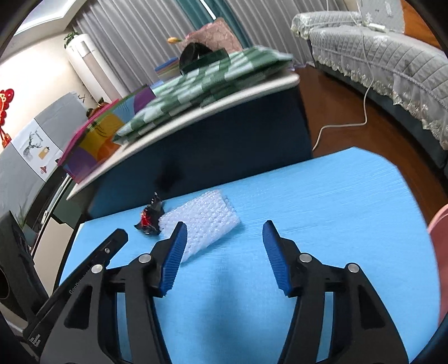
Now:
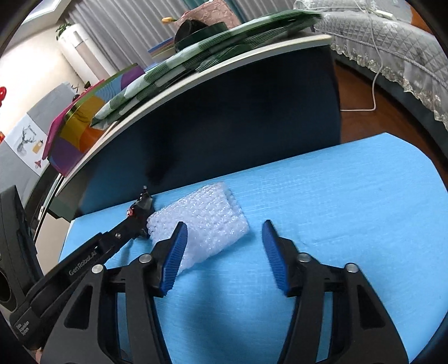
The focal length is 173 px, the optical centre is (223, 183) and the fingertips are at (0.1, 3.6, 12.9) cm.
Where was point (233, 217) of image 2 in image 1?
[229, 212]
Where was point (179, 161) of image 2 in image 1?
[185, 173]
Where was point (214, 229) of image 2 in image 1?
[214, 221]
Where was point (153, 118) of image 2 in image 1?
[167, 141]
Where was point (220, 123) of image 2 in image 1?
[217, 145]
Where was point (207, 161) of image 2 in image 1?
[207, 173]
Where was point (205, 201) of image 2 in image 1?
[207, 202]
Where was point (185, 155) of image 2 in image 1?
[190, 168]
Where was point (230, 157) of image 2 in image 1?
[225, 170]
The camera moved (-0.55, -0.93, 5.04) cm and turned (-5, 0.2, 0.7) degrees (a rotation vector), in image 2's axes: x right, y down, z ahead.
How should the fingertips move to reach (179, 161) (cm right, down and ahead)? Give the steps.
Match in image 1: (185, 173)
Lens distortion: small
Corrected for the turn = (185, 173) rotated by (5, -0.2, -0.7) degrees = (184, 158)
Disparity in x = 184 - 179 = 5 px, too small to triangulate
Estimated depth ~ 16.8 cm
Right of the camera ~ -4.5 cm
Down from the camera ~ -2.3 cm
From the fingertips = (right, down, depth) - fingertips = (-4.5, -2.3, 16.8) - (0.1, 3.6, 12.9) = (-4.6, -5.9, 3.9) cm
Between the fingers? no
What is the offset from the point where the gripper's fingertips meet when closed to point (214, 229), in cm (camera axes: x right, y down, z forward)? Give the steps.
Match in image 1: (214, 221)
Lens distortion: small
Corrected for the turn = (214, 221) rotated by (5, -0.2, -0.7) degrees = (214, 206)
Disparity in y = 206 - 229 = -23 px
Pixels from centre = 206 - 183 = 23 px
Depth = (focal length * move down - pixels from centre * move ahead) / disparity = (173 * (-0.93) - 23 * 5.04) / (-23) = (-160.89 - 115.92) / (-23) = -276.81 / (-23) = 12.0 cm
Right of the camera = (x - centre x) * depth / focal length = (214 - 223) * 12.0 / 173 = -0.6 cm
Down from the camera = (y - centre y) * depth / focal length = (229 - 183) * 12.0 / 173 = 3.2 cm
From the fingertips = (right, down, depth) - fingertips = (-0.6, 3.2, 12.0) - (0.1, 3.6, 12.9) = (-0.7, -0.4, -0.9) cm
Between the fingers? yes
